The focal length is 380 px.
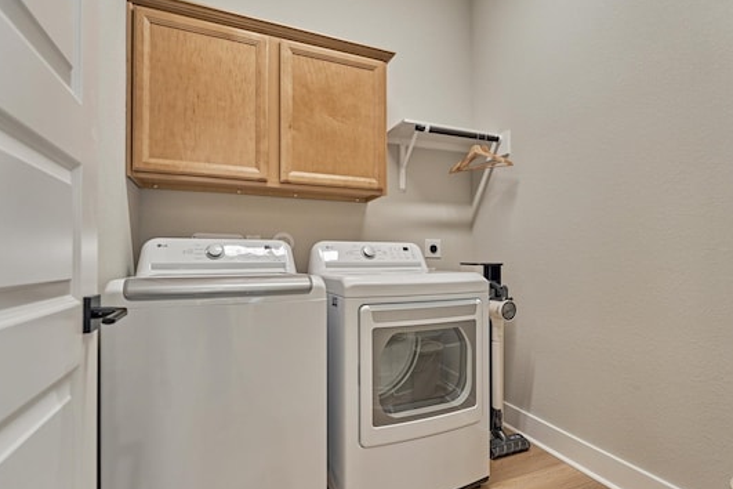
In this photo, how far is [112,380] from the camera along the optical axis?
3.81ft

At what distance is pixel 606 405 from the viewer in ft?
5.34

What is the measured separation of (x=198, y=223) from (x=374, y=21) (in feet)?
5.43

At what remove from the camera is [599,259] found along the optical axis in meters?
1.69

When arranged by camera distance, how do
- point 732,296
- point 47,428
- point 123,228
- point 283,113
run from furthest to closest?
point 283,113 > point 123,228 > point 732,296 > point 47,428

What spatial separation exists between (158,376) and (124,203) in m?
0.78

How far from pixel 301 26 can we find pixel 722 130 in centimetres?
212

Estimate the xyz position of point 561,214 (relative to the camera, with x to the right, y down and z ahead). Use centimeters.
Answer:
(102, -15, 191)

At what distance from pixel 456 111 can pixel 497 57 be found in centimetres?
41

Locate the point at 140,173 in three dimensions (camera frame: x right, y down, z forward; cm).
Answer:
(-94, -29, 167)

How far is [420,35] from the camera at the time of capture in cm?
257

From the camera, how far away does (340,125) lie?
6.54 ft

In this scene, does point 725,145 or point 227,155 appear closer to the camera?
point 725,145

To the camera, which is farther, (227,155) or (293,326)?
(227,155)

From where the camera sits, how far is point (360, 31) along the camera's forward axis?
2420 mm

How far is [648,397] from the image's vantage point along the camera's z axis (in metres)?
1.46

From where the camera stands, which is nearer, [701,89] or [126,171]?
[701,89]

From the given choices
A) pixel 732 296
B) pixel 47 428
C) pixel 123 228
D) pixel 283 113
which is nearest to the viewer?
pixel 47 428

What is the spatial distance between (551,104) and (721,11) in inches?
30.1

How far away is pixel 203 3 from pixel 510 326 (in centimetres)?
238

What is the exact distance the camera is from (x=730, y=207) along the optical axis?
1.22 metres

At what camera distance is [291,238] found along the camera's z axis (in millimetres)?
2209

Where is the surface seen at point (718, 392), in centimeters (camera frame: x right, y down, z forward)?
(124, 52, 123)
